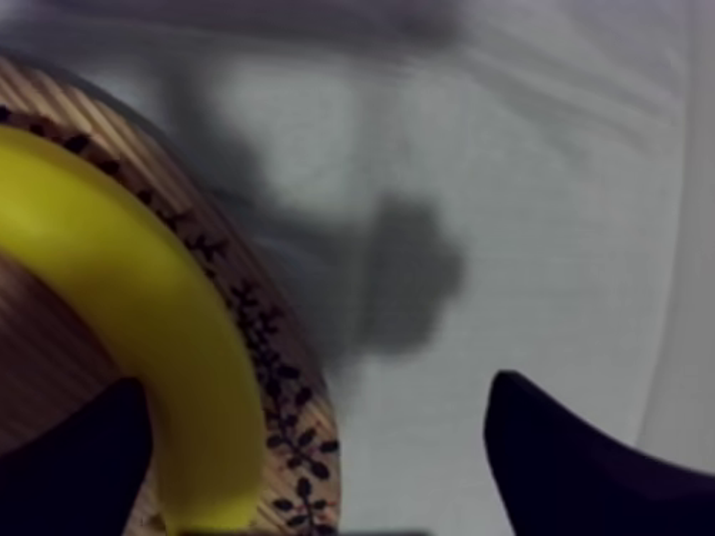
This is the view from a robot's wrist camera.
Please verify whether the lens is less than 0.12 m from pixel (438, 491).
No

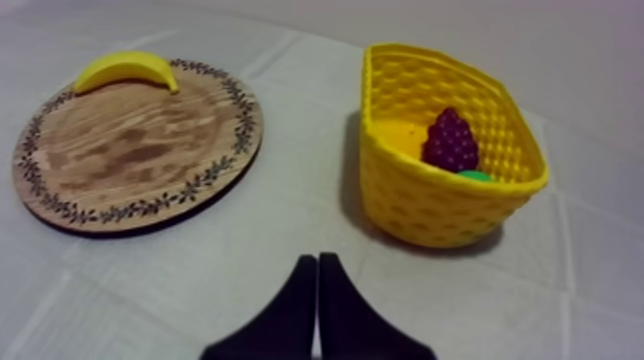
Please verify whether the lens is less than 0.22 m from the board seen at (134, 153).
No

